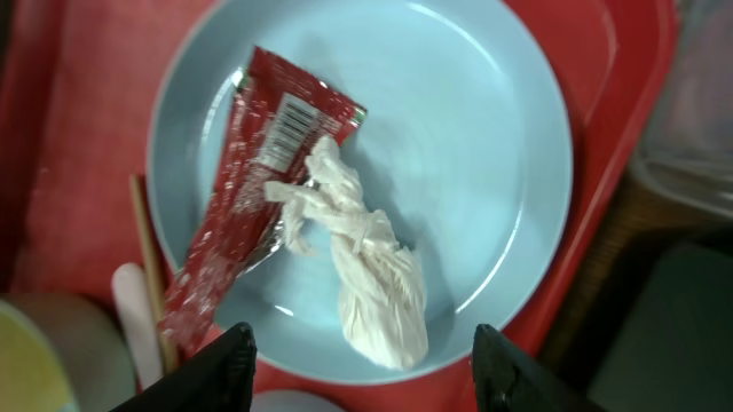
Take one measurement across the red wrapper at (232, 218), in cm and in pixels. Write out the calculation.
True size ≈ 13.2 cm
Edges: (169, 334), (313, 75)
Apparent size = √((313 − 169)² + (334 − 75)²) = 296 px
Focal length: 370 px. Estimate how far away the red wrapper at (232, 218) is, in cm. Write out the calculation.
Distance from the camera = focal length × true size ÷ apparent size = 370 × 13.2 ÷ 296 = 16.5 cm
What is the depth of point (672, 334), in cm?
15.5
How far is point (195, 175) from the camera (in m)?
0.188
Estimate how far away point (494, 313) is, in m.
0.151
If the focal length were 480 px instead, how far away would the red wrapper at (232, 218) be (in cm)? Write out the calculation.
Distance from the camera = focal length × true size ÷ apparent size = 480 × 13.2 ÷ 296 = 21.4 cm
